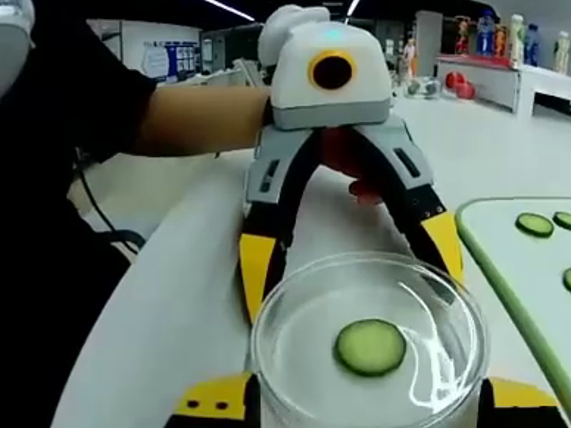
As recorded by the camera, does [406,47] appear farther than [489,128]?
Yes

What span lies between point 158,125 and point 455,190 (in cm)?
34.7

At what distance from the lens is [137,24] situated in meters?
4.785

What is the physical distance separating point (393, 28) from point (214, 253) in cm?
694.4

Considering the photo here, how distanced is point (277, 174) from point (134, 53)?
6.453 metres

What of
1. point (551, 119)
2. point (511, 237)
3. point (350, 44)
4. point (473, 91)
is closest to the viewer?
point (350, 44)

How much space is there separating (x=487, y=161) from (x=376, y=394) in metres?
0.363

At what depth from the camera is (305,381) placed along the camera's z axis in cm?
12.6

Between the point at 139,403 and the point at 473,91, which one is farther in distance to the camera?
the point at 473,91

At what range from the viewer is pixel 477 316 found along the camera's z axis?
124 mm

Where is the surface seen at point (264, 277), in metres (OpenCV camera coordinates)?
(-0.012, 0.032, 0.158)

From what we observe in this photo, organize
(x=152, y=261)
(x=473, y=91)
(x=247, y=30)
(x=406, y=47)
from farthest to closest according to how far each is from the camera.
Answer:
1. (x=247, y=30)
2. (x=406, y=47)
3. (x=473, y=91)
4. (x=152, y=261)

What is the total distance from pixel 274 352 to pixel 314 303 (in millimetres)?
38

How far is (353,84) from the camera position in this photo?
0.173 m

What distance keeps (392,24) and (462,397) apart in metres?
7.039

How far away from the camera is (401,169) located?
17.8 cm

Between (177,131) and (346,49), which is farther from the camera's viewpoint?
(177,131)

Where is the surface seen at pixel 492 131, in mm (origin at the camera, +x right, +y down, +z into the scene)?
(395, -172, 496)

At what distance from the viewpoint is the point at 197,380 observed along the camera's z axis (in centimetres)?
13.2

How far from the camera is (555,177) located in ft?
0.955

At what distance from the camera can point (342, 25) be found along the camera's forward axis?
16.7 centimetres

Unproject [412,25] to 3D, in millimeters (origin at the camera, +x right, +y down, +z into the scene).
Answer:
(2418, -4100, 5338)

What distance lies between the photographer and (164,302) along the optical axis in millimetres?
185
